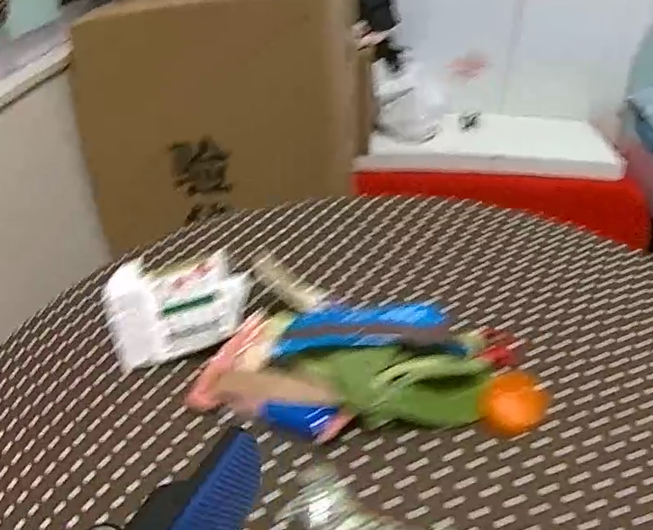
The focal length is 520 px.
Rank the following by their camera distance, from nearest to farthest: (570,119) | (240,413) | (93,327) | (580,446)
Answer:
(580,446)
(240,413)
(93,327)
(570,119)

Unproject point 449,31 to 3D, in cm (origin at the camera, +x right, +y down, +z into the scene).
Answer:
(30.9, -65.0, 130.3)

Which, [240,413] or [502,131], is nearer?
[240,413]

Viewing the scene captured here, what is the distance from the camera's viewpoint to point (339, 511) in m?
0.202

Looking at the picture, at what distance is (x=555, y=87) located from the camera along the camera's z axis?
134.2 cm

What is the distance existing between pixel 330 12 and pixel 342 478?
2.150 feet

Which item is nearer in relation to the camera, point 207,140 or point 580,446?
point 580,446

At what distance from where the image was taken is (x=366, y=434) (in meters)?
0.241

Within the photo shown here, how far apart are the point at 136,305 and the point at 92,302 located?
0.079m

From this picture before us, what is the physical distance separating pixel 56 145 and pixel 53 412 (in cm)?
65.3

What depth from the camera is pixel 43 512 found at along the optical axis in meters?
0.212

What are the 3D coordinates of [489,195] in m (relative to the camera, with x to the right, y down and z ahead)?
(0.386, -0.169, 1.193)

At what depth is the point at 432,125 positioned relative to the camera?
1259 mm

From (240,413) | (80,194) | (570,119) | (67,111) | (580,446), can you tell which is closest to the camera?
(580,446)

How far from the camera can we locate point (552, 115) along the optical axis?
1.395 m

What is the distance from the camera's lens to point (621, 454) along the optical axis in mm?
209

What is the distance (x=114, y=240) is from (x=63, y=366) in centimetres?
71.5

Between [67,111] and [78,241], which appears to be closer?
[67,111]

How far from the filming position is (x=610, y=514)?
18.6cm

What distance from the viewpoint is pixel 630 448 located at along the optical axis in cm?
21.1

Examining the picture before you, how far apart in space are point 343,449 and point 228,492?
0.473ft

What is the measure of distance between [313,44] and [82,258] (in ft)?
1.788

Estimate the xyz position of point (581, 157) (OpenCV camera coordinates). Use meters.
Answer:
(0.628, -0.280, 1.167)
